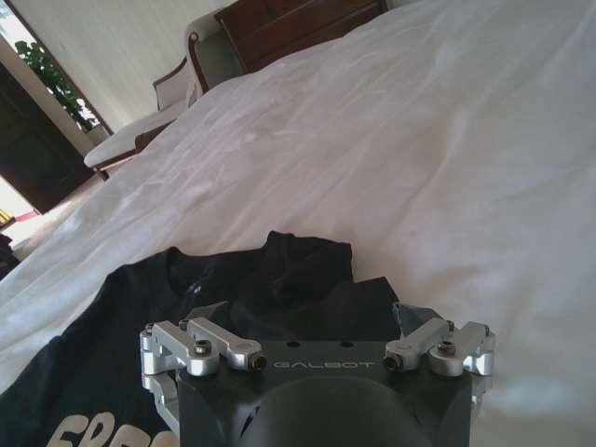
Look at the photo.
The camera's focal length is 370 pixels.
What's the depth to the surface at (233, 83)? 131.8 cm
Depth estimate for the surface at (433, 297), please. 27.4 cm
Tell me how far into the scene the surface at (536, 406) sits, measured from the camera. 18.7 cm
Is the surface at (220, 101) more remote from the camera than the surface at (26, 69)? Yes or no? No
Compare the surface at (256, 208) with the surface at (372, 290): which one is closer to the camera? The surface at (372, 290)
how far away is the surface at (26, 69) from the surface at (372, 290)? 547.0 cm
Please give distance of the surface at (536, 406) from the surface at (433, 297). 9.8 cm
